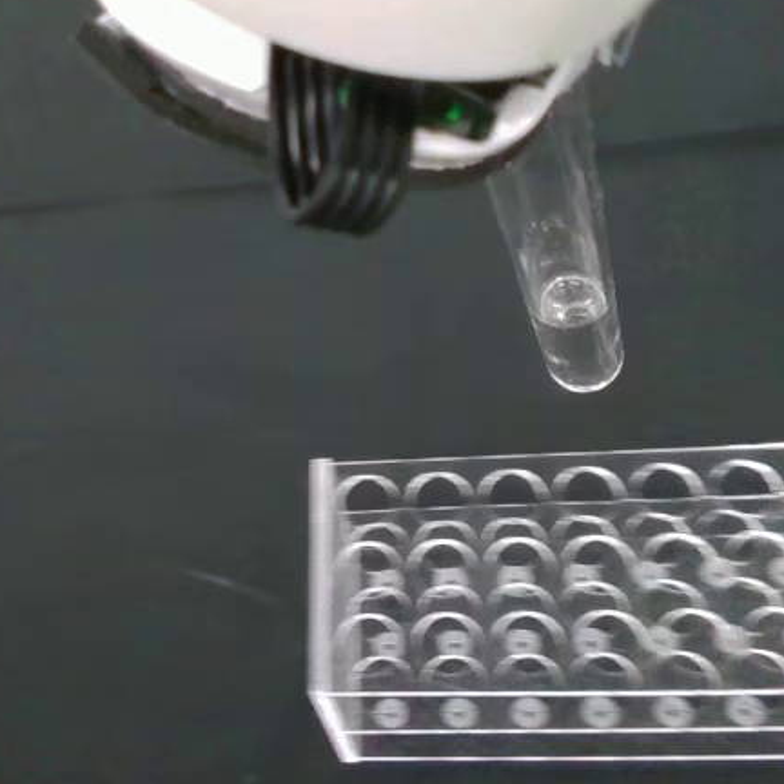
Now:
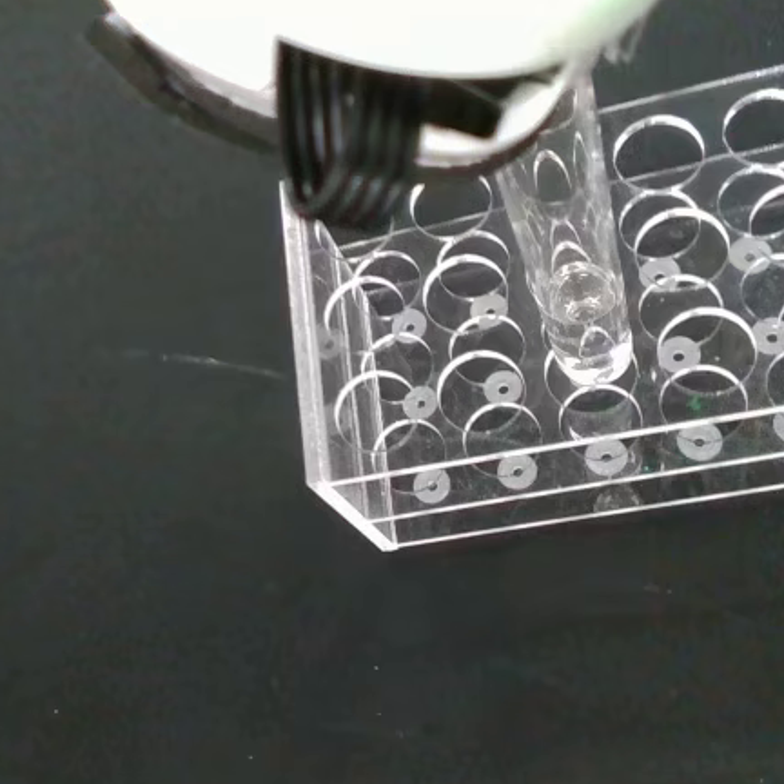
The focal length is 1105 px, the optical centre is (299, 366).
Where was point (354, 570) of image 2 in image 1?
[320, 774]
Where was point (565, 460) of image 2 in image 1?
[496, 708]
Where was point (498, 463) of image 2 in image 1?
[443, 703]
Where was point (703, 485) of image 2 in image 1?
[598, 746]
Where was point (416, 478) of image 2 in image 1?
[381, 703]
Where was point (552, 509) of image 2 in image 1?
[482, 746]
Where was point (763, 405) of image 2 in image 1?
[652, 688]
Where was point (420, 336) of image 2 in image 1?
[397, 591]
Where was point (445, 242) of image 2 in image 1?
[427, 525]
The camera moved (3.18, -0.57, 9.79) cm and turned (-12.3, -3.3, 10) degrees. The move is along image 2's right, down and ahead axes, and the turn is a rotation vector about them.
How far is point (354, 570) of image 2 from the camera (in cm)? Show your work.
Same point in image 1: (320, 774)
Lens distortion: small
Corrected for the turn = (320, 774) rotated by (12.3, 3.3, -10) degrees = (428, 508)
Disparity in x = 428 − 354 = 74 px
Pixels from centre = 428 − 299 = 129 px
Depth = (focal length × move right − pixels from centre × move ahead) / disparity = (1105 × 3.18 − 129 × 9.79) / 74 = (3513.9 − 1262.91) / 74 = 2250.99 / 74 = 30.4 cm
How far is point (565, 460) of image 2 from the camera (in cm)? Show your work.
Same point in image 1: (496, 708)
Lens distortion: small
Corrected for the turn = (496, 708) rotated by (12.3, 3.3, -10) degrees = (588, 421)
Disparity in y = 421 − 460 = -39 px
Pixels from centre = 421 − 366 = 55 px
Depth = (focal length × move down − pixels from centre × move ahead) / disparity = (1105 × (-0.57) − 55 × 9.79) / (-39) = (-629.85 − 538.45) / (-39) = -1168.3 / (-39) = 30.0 cm
